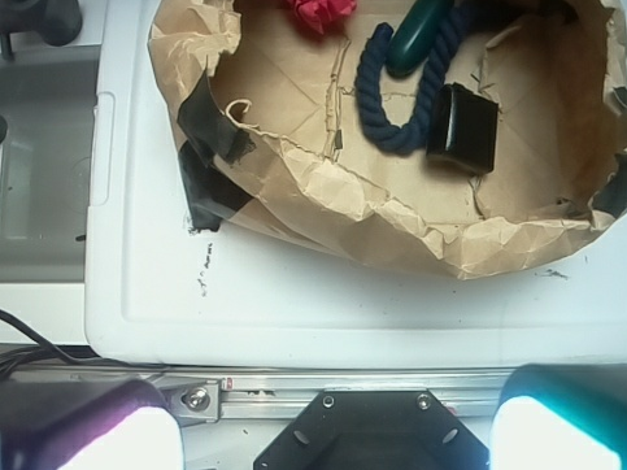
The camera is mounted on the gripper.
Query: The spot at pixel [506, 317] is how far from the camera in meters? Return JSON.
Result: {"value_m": 0.282}
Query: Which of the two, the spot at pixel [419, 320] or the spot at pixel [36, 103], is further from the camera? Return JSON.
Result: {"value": "spot at pixel [36, 103]"}
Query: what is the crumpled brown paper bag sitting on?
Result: It's sitting on a white plastic surface with a raised rim.
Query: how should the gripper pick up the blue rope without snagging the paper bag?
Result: Pinch one strand of the rope from above and lift it straight up, clear of the torn paper edges.
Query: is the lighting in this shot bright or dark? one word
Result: Bright
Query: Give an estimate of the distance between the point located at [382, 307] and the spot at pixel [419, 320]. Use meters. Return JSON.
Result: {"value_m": 0.027}
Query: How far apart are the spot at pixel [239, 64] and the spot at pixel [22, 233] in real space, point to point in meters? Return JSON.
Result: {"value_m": 0.208}
